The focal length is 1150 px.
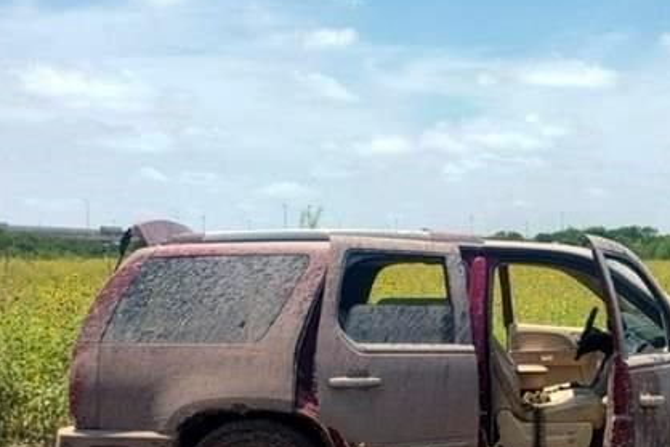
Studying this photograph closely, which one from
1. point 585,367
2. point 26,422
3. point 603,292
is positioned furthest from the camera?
point 26,422

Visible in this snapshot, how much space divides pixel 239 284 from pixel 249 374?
54 cm

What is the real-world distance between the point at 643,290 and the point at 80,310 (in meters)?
8.64

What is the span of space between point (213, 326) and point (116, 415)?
2.34 feet

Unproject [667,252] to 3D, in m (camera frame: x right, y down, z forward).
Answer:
(15.91, 1.33, 53.85)

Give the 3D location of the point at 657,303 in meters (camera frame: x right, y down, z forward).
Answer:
(1.81, 0.44, 6.28)

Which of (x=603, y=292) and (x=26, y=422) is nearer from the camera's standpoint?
(x=603, y=292)

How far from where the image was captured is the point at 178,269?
21.7 ft

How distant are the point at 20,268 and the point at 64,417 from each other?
49.3 feet

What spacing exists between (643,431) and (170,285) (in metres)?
2.74

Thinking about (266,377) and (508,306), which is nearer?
(266,377)

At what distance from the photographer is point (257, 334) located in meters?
6.33

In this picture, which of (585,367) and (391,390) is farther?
(585,367)

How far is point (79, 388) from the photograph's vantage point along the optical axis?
6.50m

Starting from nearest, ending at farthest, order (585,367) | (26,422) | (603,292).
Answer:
(603,292)
(585,367)
(26,422)

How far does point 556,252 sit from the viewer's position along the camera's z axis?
6.46 metres

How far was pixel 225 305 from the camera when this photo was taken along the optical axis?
254 inches

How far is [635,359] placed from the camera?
5590 mm

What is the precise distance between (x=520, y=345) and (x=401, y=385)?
5.68ft

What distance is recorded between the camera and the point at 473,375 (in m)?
6.13

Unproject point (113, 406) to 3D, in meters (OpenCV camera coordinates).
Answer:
(-1.19, 1.00, 6.42)

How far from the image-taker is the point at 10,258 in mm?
22286

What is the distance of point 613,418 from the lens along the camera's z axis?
5420mm
